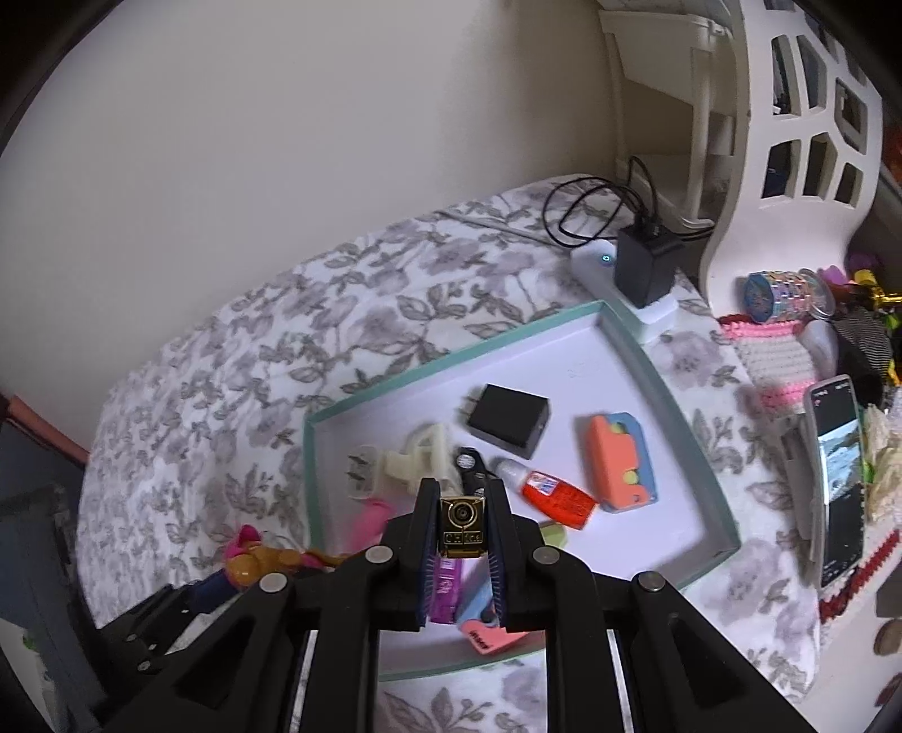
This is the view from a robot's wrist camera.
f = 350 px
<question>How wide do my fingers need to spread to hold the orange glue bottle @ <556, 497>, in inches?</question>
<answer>Roughly 0.9 in.</answer>
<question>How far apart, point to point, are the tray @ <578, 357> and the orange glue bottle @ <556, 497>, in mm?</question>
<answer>I'd say 127 mm.</answer>
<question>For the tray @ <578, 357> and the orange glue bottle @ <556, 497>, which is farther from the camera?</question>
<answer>Probably the tray.</answer>
